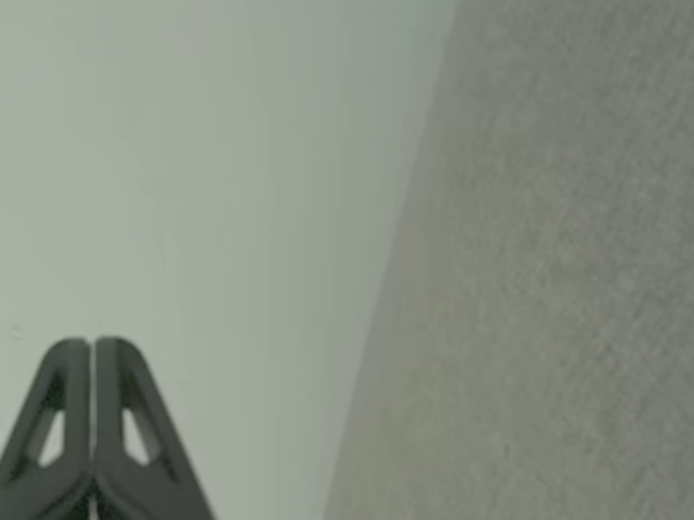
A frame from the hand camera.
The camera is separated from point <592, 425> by 26.0cm.
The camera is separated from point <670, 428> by 22.9cm.
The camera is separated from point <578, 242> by 27.1cm.
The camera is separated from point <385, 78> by 62.2cm.
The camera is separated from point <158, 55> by 57.0cm.
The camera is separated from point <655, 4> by 24.5cm.
